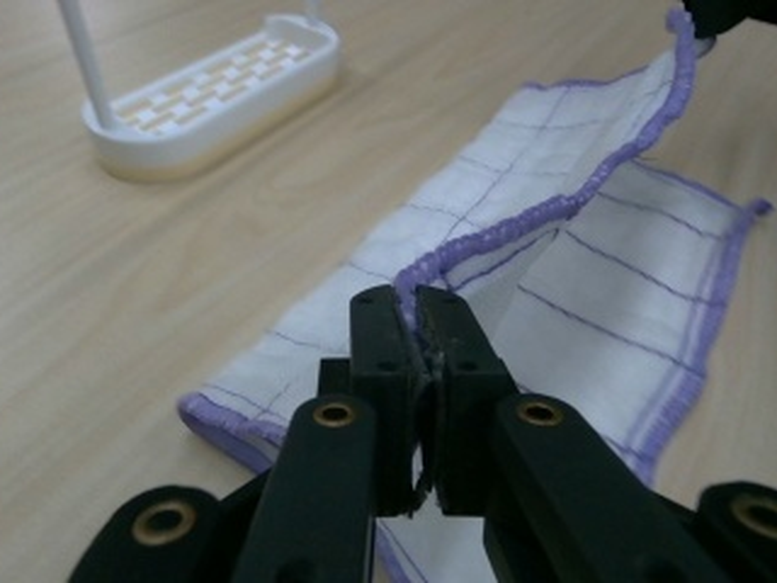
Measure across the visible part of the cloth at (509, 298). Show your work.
Actual span ≈ 15.5 cm
Edges: (413, 194), (656, 459)
Span in pixels = √((656 − 413)² + (459 − 194)²) = 360 px
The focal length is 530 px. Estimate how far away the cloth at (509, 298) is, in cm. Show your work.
Distance from the camera = focal length × actual span ÷ span in pixels = 530 × 15.5 ÷ 360 = 22.8 cm
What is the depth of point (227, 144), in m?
0.275
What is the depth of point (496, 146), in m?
0.299
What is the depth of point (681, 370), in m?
0.204
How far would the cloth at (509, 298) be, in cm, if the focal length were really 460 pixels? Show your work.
Distance from the camera = focal length × actual span ÷ span in pixels = 460 × 15.5 ÷ 360 = 19.8 cm
